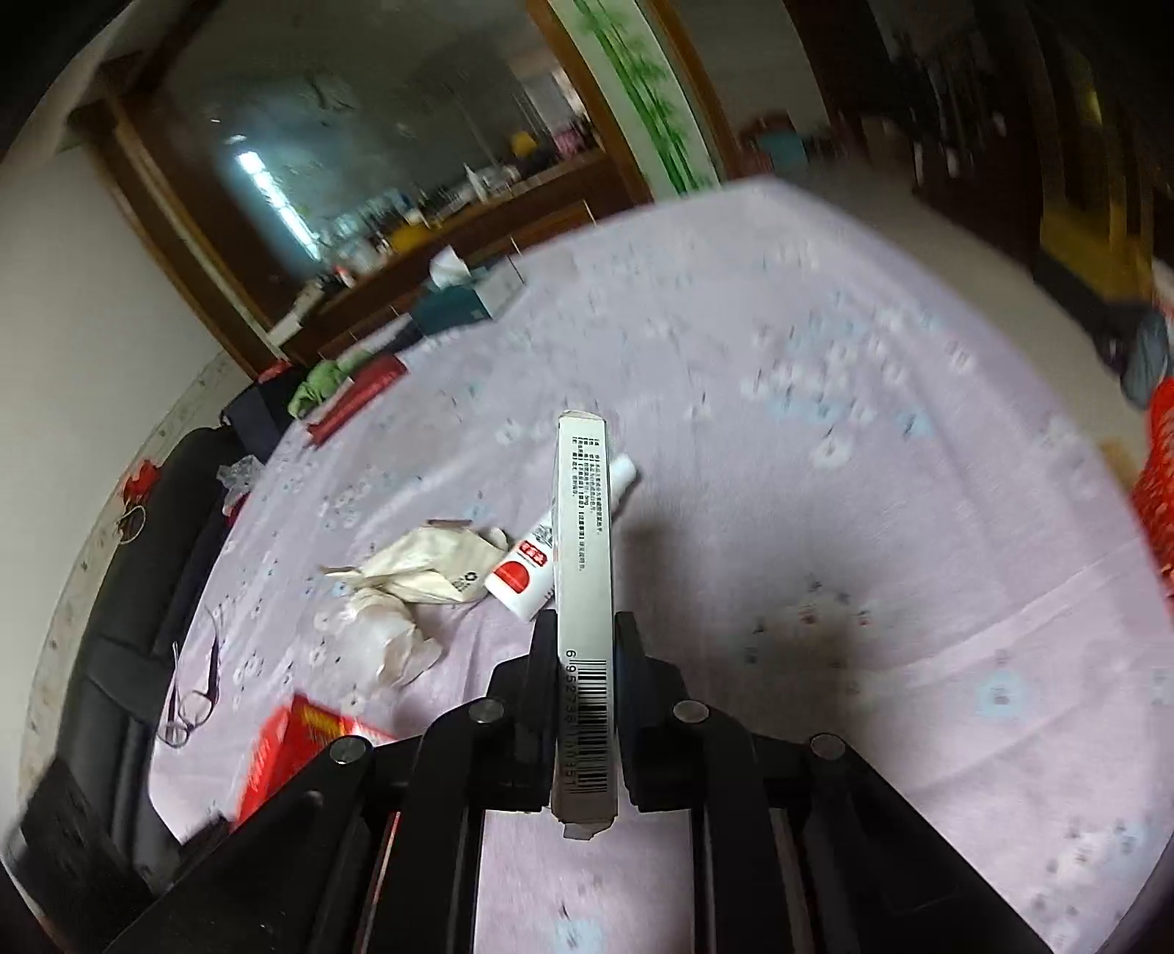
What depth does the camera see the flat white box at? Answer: 4.2 inches
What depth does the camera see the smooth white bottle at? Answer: 8.2 inches
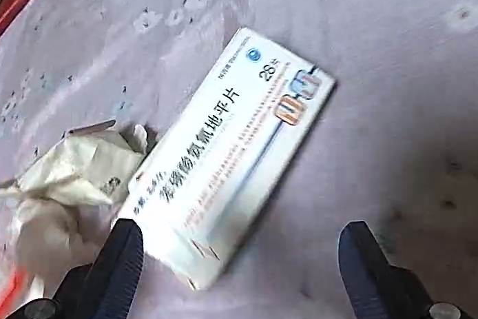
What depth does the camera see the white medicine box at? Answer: 7.0 inches
